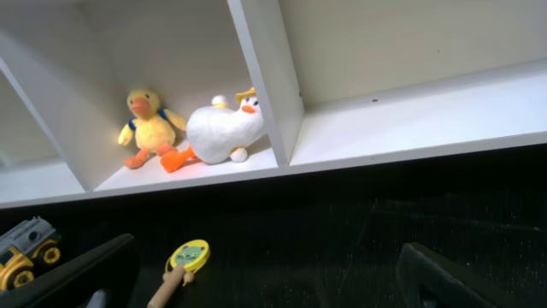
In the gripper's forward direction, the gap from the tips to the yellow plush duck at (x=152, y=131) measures 348 millimeters.
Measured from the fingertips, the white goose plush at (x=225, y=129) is 266 millimeters away.
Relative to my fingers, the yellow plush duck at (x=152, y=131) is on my left.
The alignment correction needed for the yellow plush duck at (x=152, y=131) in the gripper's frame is 204 millimeters left and 107 millimeters down.
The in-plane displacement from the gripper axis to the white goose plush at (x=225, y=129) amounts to 64 millimeters left and 62 millimeters down.
